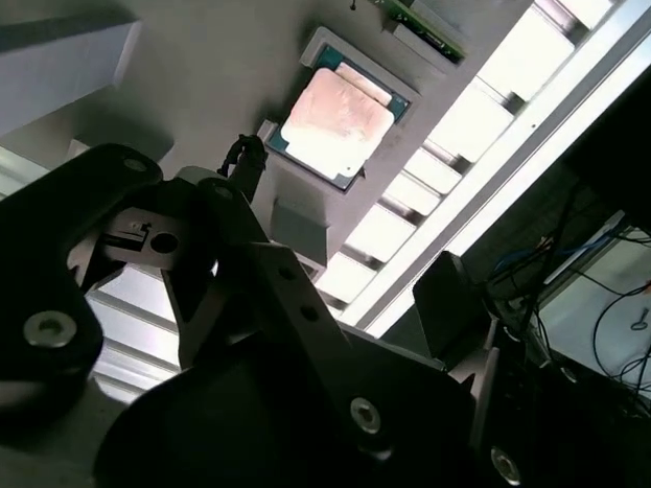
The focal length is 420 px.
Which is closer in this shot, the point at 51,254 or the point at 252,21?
the point at 51,254

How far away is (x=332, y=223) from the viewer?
0.241 m

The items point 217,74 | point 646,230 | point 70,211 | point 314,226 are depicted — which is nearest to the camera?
point 70,211

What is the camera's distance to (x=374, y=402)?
0.070 metres

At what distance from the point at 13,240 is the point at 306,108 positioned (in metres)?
0.141

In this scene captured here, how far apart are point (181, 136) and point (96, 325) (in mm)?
165

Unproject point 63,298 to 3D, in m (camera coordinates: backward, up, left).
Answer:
(-0.064, -0.009, 0.041)

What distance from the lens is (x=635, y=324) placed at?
1.281 m

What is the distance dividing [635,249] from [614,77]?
1.150 m

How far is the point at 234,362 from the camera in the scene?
0.074m

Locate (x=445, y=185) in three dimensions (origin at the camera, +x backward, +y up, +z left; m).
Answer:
(-0.235, 0.033, -0.068)

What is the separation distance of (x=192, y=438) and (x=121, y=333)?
10.52 inches

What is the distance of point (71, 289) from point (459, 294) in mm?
111

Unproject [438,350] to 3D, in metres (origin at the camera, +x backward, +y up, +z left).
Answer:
(-0.134, -0.034, -0.036)

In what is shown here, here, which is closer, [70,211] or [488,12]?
[70,211]

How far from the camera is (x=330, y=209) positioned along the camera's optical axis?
0.236 metres

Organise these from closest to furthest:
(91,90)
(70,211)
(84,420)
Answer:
1. (84,420)
2. (70,211)
3. (91,90)

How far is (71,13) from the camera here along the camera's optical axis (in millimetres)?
180

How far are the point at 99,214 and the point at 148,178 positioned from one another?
2.0 cm

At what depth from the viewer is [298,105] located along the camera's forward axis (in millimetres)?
187

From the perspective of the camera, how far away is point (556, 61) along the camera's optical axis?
0.653 ft

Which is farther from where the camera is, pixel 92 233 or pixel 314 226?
pixel 314 226

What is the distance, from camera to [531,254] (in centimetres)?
114.8
